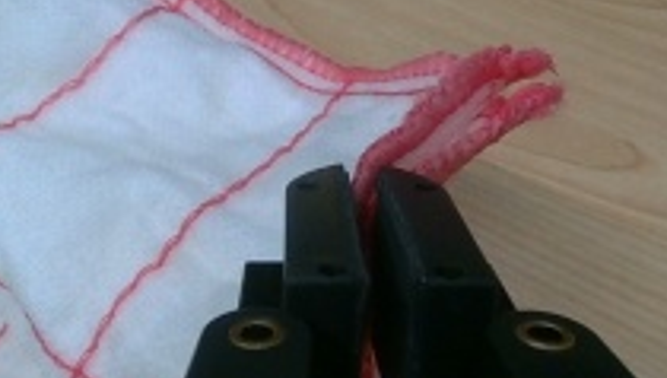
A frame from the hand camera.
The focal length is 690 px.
In camera coordinates, the surface at (576, 239) has a depth of 175 mm.
Judging by eye, the surface at (528, 370) is 66 mm from the camera.
Judging by eye, the surface at (382, 271) is 90 mm from the camera.
Of the surface at (179, 157) and the surface at (579, 150), the lower depth value goes to the surface at (179, 157).
The depth at the surface at (192, 58) is 139 mm.
The surface at (100, 274) and the surface at (382, 271) sit about 45 mm from each other.
Taking depth into account, the surface at (579, 150) and the surface at (179, 157) are 117 mm apart.
The surface at (100, 274) is at a depth of 105 mm.
